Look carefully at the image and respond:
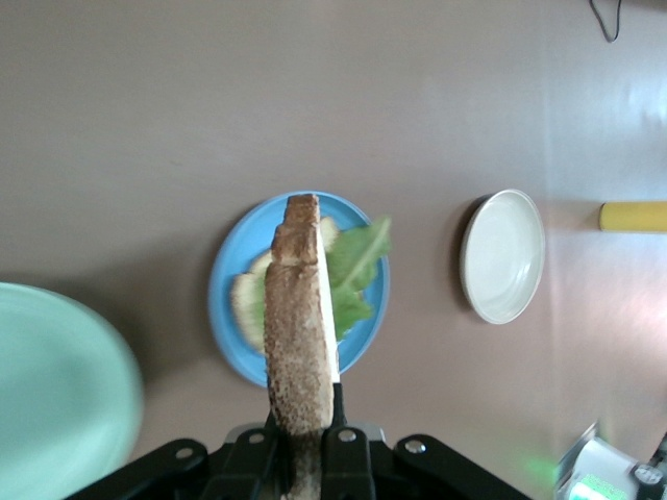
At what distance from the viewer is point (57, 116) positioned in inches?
11.66

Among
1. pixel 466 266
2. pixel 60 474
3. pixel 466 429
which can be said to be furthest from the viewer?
pixel 466 429

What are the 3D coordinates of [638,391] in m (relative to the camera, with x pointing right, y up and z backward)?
(0.798, -0.362, -1.059)

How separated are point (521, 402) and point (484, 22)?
62.0cm

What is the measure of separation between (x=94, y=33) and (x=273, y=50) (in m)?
0.153

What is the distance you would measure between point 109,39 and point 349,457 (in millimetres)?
352

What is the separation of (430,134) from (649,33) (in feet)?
2.563

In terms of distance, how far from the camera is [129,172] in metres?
0.327

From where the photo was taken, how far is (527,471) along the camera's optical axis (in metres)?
0.743

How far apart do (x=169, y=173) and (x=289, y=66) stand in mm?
163

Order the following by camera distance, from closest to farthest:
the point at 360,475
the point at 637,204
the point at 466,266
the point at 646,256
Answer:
the point at 360,475, the point at 466,266, the point at 637,204, the point at 646,256

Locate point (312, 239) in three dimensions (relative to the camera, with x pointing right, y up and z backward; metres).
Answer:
(-0.010, 0.006, -0.159)

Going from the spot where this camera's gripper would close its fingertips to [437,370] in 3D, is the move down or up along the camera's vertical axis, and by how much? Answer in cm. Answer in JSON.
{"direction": "down", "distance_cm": 10.1}

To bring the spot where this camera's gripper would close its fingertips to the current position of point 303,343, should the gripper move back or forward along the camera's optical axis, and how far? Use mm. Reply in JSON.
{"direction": "back", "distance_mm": 34}

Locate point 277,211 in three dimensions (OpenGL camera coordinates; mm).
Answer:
(-57, 41, -392)

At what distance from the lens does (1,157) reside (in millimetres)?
280

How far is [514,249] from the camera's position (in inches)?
25.51

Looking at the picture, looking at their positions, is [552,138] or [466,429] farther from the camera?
[552,138]

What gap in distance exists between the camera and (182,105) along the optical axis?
1.137 ft

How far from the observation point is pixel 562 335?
779 mm

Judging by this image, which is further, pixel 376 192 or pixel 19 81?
pixel 376 192

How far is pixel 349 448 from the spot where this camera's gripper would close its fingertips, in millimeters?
56

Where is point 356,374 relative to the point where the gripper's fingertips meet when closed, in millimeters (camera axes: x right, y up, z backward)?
(34, -81, -319)

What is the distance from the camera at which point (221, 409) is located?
387mm

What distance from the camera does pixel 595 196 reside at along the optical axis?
2.681ft

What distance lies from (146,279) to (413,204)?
1.065 ft
